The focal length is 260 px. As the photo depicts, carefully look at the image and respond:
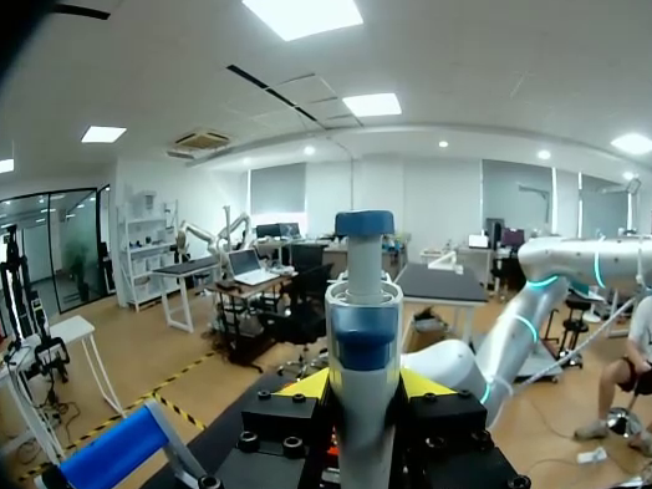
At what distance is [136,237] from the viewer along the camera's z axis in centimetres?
381.8

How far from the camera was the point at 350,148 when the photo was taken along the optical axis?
4.590m

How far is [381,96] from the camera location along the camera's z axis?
2.443 metres

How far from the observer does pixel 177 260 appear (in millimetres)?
4522

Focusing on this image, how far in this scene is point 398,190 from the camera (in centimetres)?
495.2

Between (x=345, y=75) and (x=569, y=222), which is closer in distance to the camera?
(x=345, y=75)

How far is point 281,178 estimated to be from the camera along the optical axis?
5.986 metres

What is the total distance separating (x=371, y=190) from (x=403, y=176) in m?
0.710

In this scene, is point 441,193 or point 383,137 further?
point 441,193

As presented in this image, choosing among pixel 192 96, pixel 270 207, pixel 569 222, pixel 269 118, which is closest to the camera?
pixel 192 96

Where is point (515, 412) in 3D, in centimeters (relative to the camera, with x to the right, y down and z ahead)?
(127.7, 114.3, 118.8)

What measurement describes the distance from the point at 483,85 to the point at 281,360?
326.4 cm

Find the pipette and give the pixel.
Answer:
[363, 383]

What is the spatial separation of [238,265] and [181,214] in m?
3.368

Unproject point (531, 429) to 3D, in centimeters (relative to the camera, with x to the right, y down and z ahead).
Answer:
(127.8, 116.6, 97.4)

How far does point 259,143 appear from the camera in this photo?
13.705 ft

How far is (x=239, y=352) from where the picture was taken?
2297 millimetres

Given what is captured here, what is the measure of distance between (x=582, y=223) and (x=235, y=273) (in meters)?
6.306
